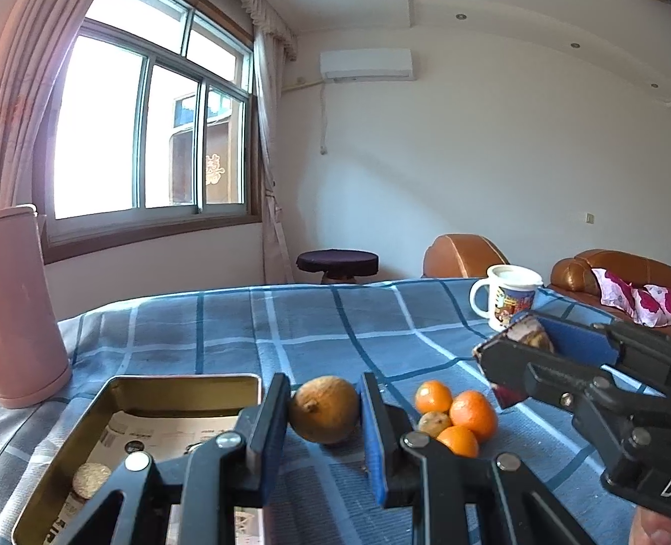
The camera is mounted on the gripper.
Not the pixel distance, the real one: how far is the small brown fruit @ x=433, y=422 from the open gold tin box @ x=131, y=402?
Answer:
27.7cm
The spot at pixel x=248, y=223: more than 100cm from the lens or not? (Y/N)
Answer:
Y
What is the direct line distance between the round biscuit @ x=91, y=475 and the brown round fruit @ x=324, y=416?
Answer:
17.3cm
